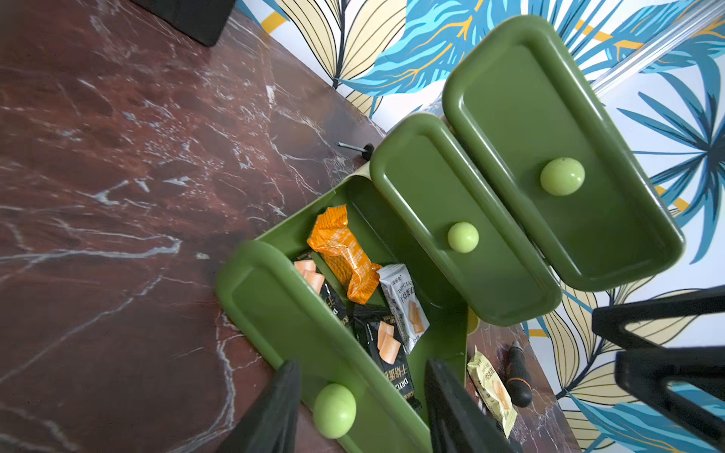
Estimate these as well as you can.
Tap the pale green packet located at <492, 389> on its side nearest the black packet located at <368, 315>. Does it scoot right or left as the camera sees it?
right
Camera's view: is leftward or rightward the way to push the pale green packet located at <492, 389> so it ends up touching the orange cookie packet located at <333, 241>?
leftward
If the picture were flipped upside down, would the pale green packet located at <492, 389> be above the black packet located at <368, 315>?
yes
